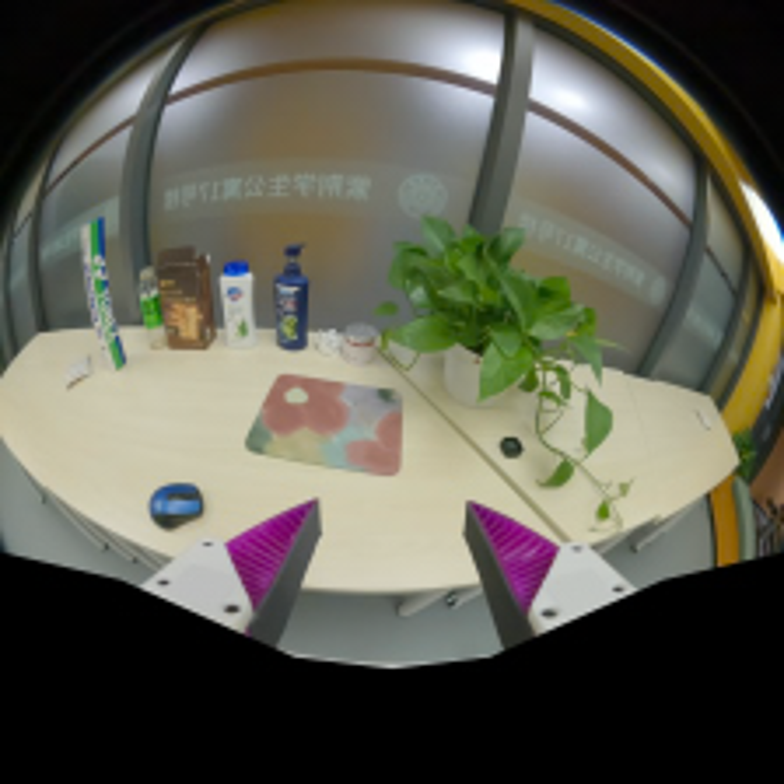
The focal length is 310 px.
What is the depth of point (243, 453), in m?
0.443
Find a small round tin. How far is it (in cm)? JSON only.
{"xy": [358, 341], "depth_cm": 64.1}
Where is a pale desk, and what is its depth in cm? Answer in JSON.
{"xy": [141, 428], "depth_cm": 41.9}
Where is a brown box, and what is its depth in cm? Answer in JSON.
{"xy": [183, 295], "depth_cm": 53.3}
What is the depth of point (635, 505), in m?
0.464
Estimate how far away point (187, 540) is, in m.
0.305
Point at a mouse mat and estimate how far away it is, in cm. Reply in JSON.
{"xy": [334, 425], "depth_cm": 52.5}
